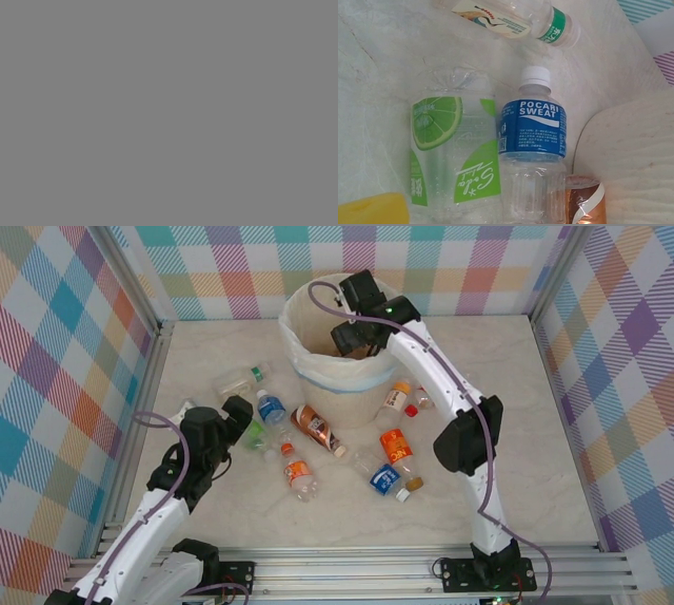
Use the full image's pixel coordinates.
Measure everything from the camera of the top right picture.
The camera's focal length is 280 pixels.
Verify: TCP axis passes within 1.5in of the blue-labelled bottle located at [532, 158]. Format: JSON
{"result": false}
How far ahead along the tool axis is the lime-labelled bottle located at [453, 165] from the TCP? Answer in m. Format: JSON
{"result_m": 0.080}
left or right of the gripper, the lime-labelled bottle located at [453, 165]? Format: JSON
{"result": "left"}
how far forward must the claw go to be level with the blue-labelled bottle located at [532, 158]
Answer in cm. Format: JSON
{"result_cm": 12.5}
